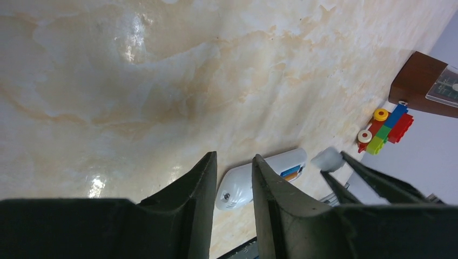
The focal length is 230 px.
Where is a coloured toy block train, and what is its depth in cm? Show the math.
Position in the image: (390, 125)
Endpoints: (367, 151), (404, 103)
Apparent span = √((404 - 367)² + (151 - 103)²) = 61 px
True span ≈ 14.2 cm
Depth = focal length × true span / apparent span = 230 × 14.2 / 61 = 53.5 cm
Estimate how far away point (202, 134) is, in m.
0.165
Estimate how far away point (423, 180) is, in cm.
69.7
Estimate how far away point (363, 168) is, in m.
0.248
